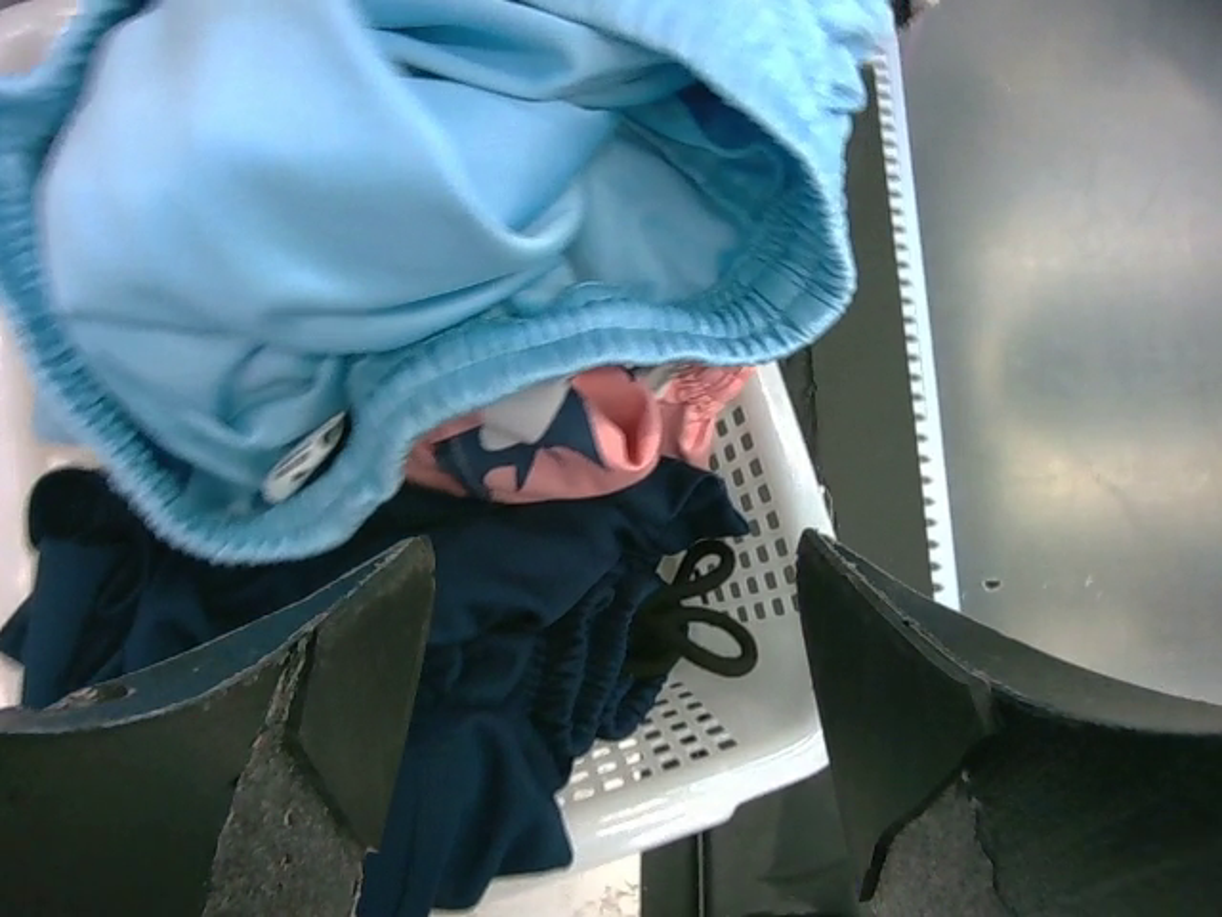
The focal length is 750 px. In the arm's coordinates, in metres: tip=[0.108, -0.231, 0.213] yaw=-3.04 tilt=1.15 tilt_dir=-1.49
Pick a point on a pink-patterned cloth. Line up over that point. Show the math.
Pink-patterned cloth: pixel (554, 430)
Going straight down, the gripper lands at: (602, 603)
Gap right in the image: about -0.015 m
Gap up in the image: about 0.045 m
Image right, in the arm's axes = (cos(yaw), sin(yaw)) = (cos(-3.04), sin(-3.04)) = (-0.995, -0.101)
Image up, in the arm's axes = (-sin(yaw), cos(yaw)) = (0.101, -0.995)
Move = gap right * image right + gap up * image up = -0.015 * (-0.995, -0.101) + 0.045 * (0.101, -0.995) = (0.019, -0.043) m
Target = tip + move = (0.108, -0.231) + (0.019, -0.043) = (0.127, -0.274) m
Distance to move = sqrt(0.019^2 + (-0.043)^2) = 0.047 m
Lined up before moving (within 0.02 m)? 0.047 >= 0.02, so no
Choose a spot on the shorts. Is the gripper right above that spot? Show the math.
Shorts: pixel (382, 211)
Going straight down, the gripper lands at: (602, 603)
Gap right in the image: about -0.048 m
Gap up in the image: about 0.069 m
Image right, in the arm's axes = (cos(yaw), sin(yaw)) = (cos(-3.04), sin(-3.04)) = (-0.995, -0.101)
Image up, in the arm's axes = (-sin(yaw), cos(yaw)) = (0.101, -0.995)
Move = gap right * image right + gap up * image up = -0.048 * (-0.995, -0.101) + 0.069 * (0.101, -0.995) = (0.055, -0.064) m
Target = tip + move = (0.108, -0.231) + (0.055, -0.064) = (0.163, -0.295) m
Distance to move = sqrt(0.055^2 + (-0.064)^2) = 0.084 m
Lined up (within 0.02 m)? 0.084 >= 0.02, so no
